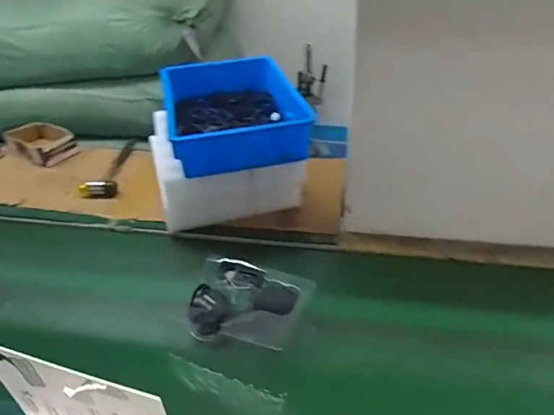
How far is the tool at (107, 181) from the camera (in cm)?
117.1
